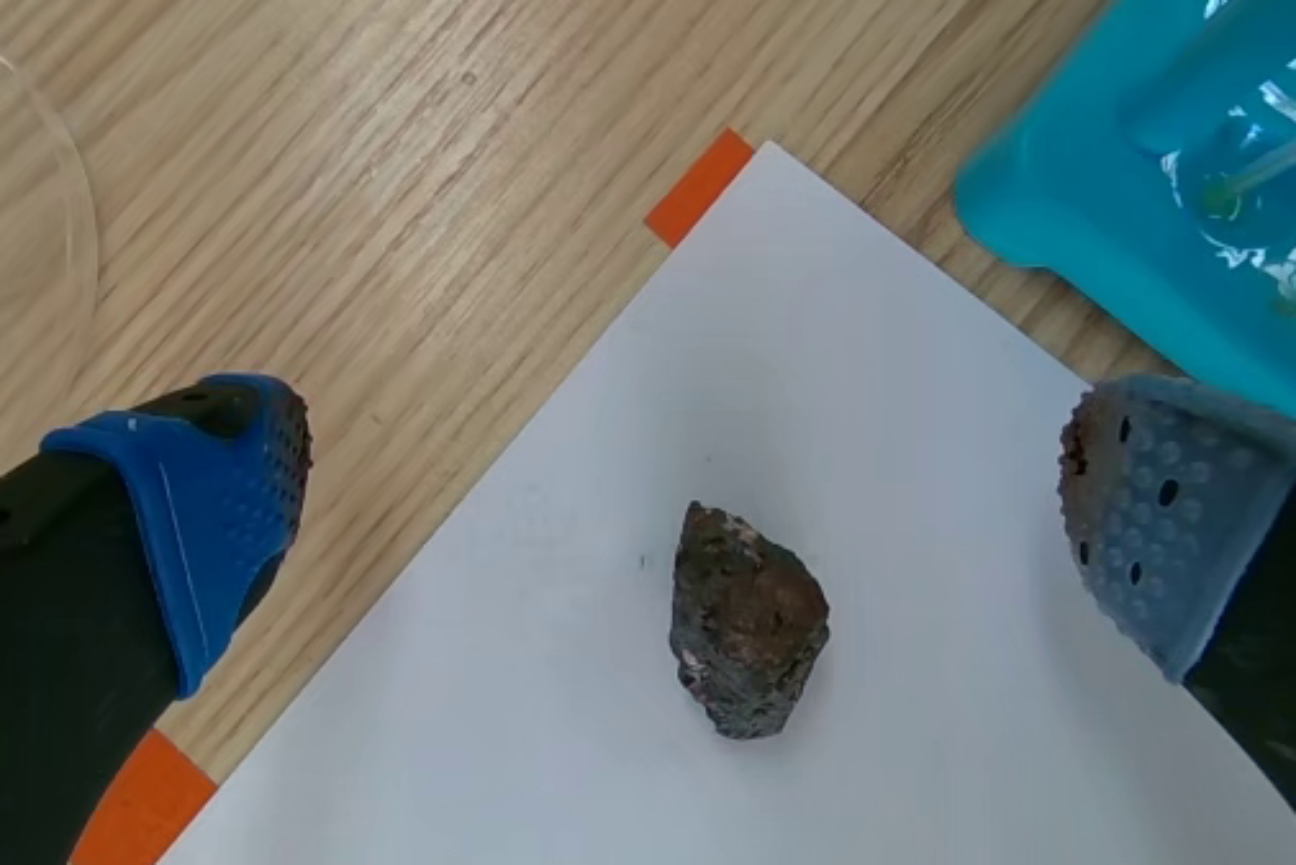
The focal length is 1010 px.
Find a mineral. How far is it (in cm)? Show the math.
Pixel: (748, 617)
Endpoints: (671, 617), (827, 625)
Span in the image = sqrt((827 - 671)^2 + (625 - 617)^2) = 156 px
True span ≈ 1.9 cm
Depth = focal length * true span / span in the image = 1010 * 1.9 / 156 = 12.3 cm
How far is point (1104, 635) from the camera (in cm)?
13.4
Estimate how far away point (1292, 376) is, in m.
0.13
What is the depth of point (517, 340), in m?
0.14
